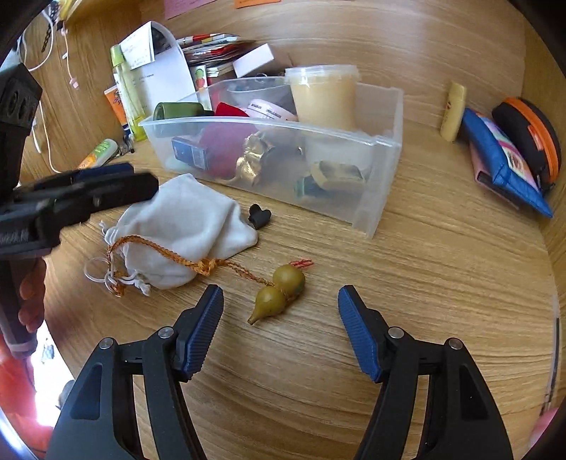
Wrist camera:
In terms of depth, which comes first from the camera: the small olive gourd charm at (272, 299) or the box at (270, 159)?
Answer:
The small olive gourd charm.
From the image, estimate how long the small olive gourd charm at (272, 299) really is. Round it.
Answer:
Approx. 4 cm.
Distance of the box at (270, 159) relative to the small olive gourd charm at (272, 299)? Round it.
Answer:
Approx. 9 cm.
